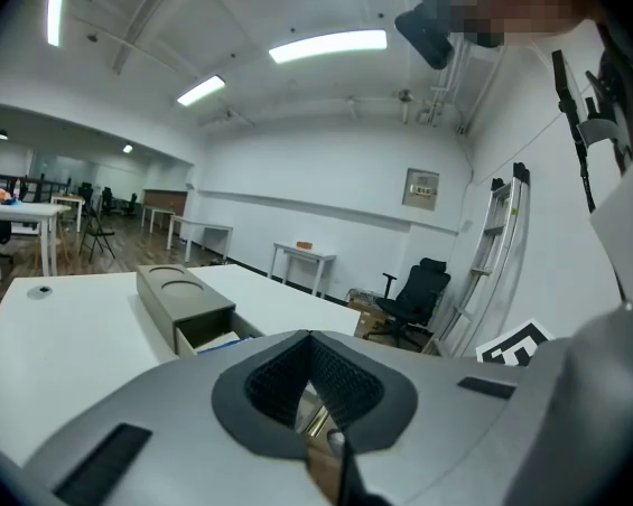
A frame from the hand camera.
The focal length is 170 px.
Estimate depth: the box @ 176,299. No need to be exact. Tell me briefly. About 0.2m.
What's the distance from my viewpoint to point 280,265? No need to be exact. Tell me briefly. 3.0m.
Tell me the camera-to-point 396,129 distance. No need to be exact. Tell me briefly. It's about 2.1m away.
